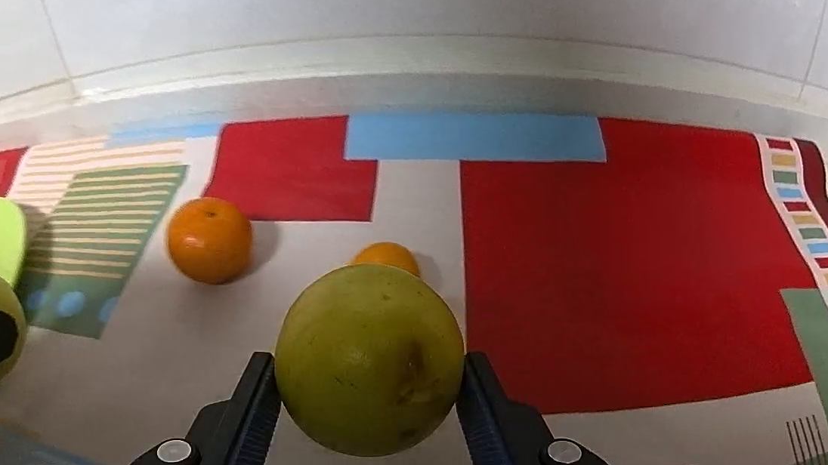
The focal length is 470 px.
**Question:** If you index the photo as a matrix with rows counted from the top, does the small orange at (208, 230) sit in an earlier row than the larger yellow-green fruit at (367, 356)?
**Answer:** yes

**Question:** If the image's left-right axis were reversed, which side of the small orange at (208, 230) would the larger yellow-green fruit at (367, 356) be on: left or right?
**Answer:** left

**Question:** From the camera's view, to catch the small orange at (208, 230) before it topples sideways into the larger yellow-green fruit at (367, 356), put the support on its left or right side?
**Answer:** right

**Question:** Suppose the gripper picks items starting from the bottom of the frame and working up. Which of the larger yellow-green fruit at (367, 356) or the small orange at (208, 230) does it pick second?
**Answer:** the small orange

